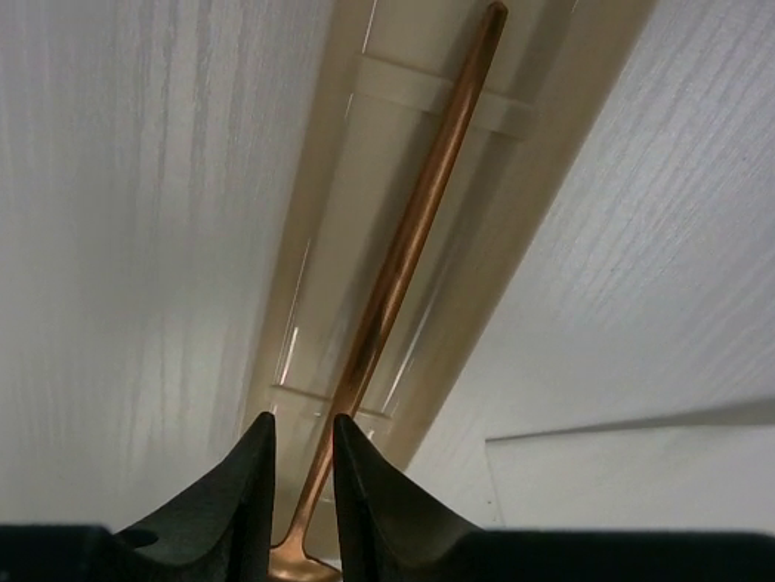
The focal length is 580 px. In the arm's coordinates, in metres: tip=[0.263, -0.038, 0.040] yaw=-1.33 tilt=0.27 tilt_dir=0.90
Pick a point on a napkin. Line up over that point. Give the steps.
Napkin: at (638, 483)
Where the gripper would land: (318, 361)
Error right in the image ≈ 0.103 m
Error up in the image ≈ -0.036 m
Image right, in the arm's axes = (cos(yaw), sin(yaw)) = (cos(-1.33), sin(-1.33)) = (0.238, -0.971)
Image up, in the arm's axes = (-sin(yaw), cos(yaw)) = (0.971, 0.238)
Move = error right × image right + error up × image up = 0.103 × (0.238, -0.971) + (-0.036) × (0.971, 0.238) = (-0.010, -0.109) m
New position = tip + move = (0.263, -0.038) + (-0.010, -0.109) = (0.253, -0.147) m
Length of the move = √((-0.010)² + (-0.109)²) = 0.109 m
Already lined up (within 0.02 m)? 0.109 ≥ 0.02, so no
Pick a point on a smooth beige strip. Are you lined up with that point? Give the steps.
Smooth beige strip: at (508, 178)
Where the gripper would land: (318, 361)
Error right in the image ≈ 0.041 m
Error up in the image ≈ 0.060 m
Image right, in the arm's axes = (cos(yaw), sin(yaw)) = (cos(-1.33), sin(-1.33)) = (0.238, -0.971)
Image up, in the arm's axes = (-sin(yaw), cos(yaw)) = (0.971, 0.238)
Move = error right × image right + error up × image up = 0.041 × (0.238, -0.971) + 0.060 × (0.971, 0.238) = (0.068, -0.026) m
New position = tip + move = (0.263, -0.038) + (0.068, -0.026) = (0.331, -0.064) m
Length of the move = √(0.068² + (-0.026)²) = 0.073 m
Lined up (within 0.02 m)? 0.073 ≥ 0.02, so no
